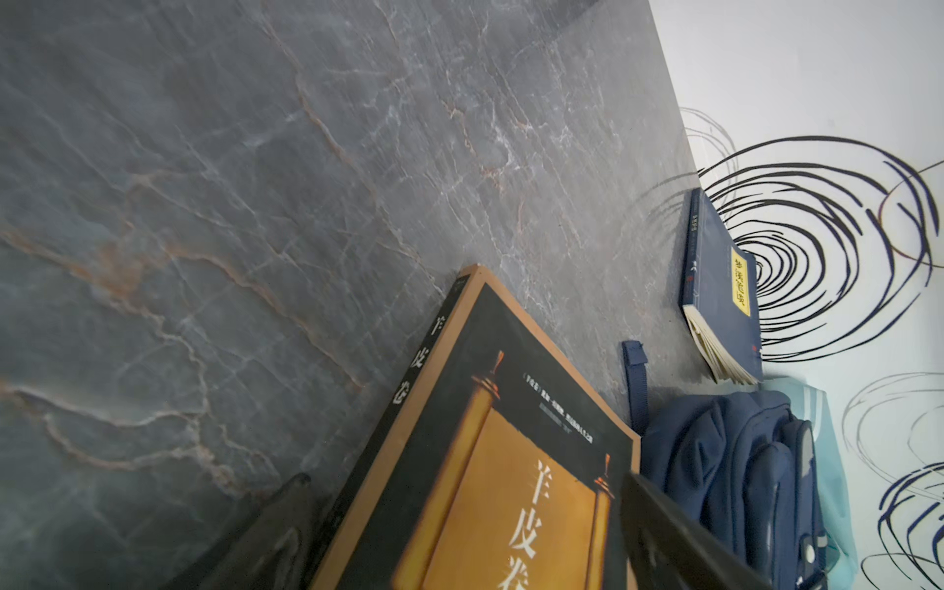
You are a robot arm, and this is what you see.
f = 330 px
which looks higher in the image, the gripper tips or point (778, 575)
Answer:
the gripper tips
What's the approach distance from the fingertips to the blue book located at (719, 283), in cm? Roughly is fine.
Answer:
27 centimeters
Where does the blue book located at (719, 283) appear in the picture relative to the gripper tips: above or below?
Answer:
above
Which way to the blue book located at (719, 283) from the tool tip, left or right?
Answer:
right
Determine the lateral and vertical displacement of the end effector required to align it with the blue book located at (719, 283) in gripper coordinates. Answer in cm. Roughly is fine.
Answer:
right by 29 centimeters / down by 6 centimeters
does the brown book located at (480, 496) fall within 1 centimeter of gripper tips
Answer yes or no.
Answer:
no
